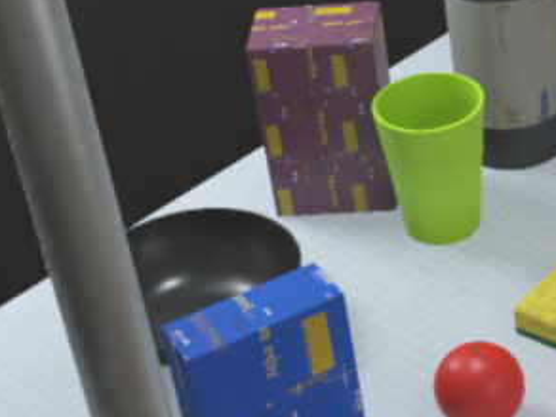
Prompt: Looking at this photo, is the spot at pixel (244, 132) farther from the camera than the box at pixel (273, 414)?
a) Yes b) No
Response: a

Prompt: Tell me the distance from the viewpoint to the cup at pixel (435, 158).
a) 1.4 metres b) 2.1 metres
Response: a

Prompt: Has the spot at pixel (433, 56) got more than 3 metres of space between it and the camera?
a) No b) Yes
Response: a

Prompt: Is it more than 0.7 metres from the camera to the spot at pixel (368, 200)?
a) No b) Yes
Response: b

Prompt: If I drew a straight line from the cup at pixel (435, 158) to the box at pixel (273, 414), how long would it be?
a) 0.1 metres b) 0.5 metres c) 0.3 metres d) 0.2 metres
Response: c

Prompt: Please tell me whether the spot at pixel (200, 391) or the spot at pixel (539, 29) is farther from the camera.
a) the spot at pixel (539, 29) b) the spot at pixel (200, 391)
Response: a

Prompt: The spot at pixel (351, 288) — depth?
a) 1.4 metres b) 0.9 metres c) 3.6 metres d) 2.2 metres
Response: a

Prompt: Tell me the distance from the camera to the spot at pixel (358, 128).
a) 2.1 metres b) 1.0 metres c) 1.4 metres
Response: c

